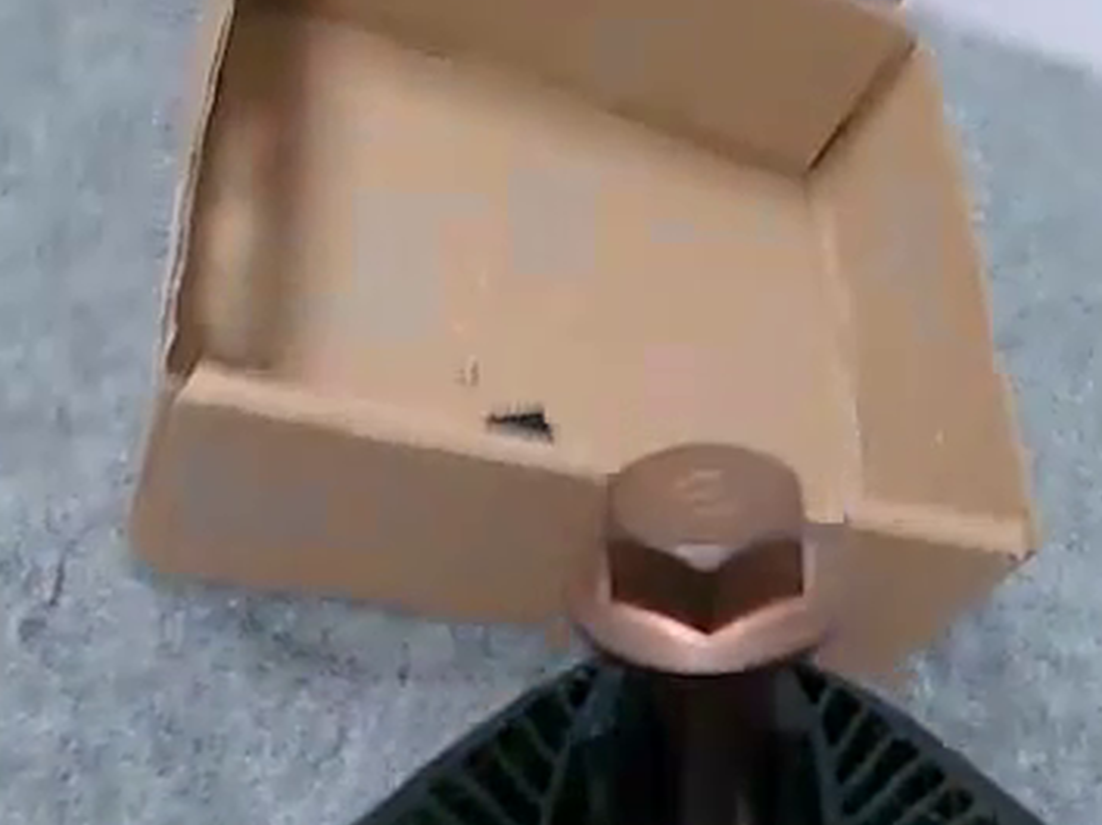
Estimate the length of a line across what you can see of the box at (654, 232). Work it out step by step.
Real span: about 20.2 cm
Edges: (192, 164), (981, 280)
Apparent span = sqrt((981 - 192)^2 + (280 - 164)^2) = 797 px
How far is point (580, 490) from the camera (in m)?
0.265
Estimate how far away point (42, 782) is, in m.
0.267
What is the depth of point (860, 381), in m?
0.385
